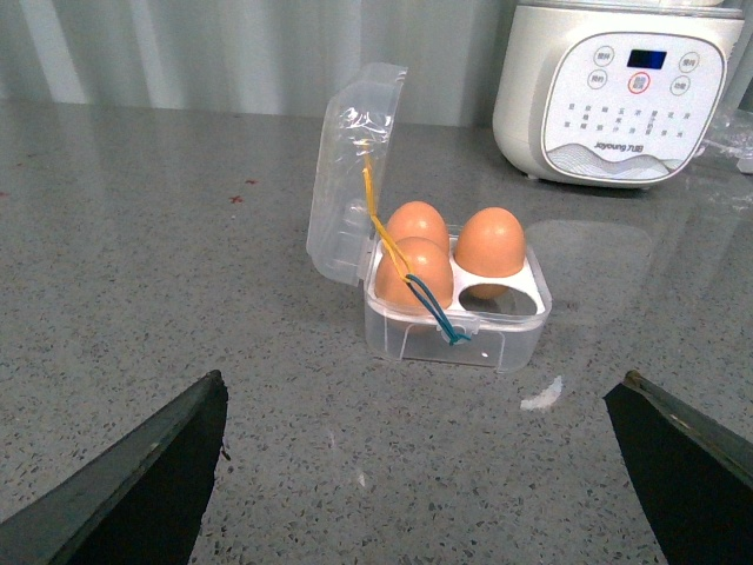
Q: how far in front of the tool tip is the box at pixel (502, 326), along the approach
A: 114 millimetres
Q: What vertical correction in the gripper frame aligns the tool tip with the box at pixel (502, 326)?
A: 62 millimetres down
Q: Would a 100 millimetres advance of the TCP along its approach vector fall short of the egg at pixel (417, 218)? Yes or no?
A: Yes
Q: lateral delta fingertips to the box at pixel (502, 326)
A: 54 millimetres right
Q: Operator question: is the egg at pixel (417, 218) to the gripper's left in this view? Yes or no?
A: No
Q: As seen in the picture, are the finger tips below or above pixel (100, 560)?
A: Above
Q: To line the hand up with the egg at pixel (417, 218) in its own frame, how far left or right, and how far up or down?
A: 15 millimetres right, 30 millimetres down
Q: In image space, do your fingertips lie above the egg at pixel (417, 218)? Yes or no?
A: No
